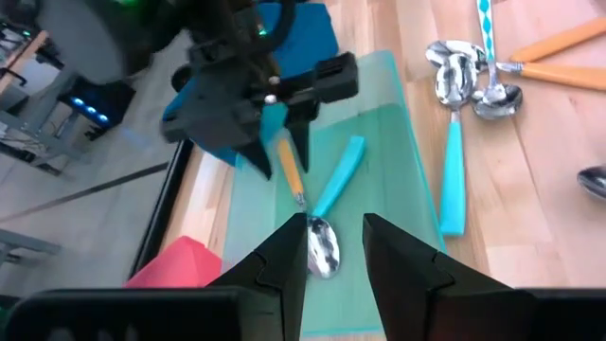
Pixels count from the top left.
you're the gripper. is the teal spoon at (338,172) less than 17 inches from your fingertips? Answer: Yes.
How far left or right should I steer the arm to line up with the orange spoon at (288,170)? Answer: Maybe 1.3 inches left.
Can you tell how far the orange spoon at (288,170) is from the camera? Answer: Somewhere near 14.5 inches.
